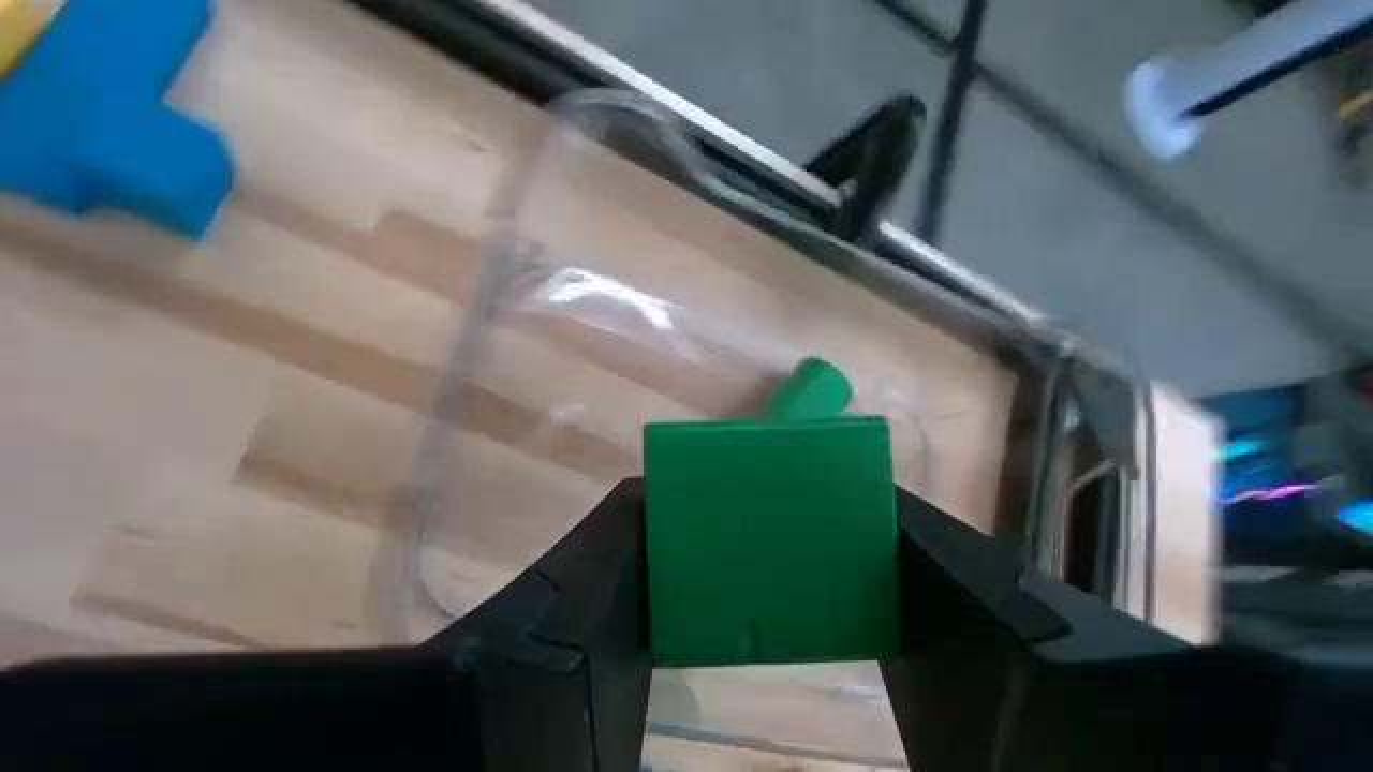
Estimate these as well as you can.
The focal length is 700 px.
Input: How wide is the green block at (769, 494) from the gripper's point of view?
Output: 0.030 metres
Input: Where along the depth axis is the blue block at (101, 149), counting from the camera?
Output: 0.206 metres
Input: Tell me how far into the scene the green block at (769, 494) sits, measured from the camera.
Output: 0.083 metres
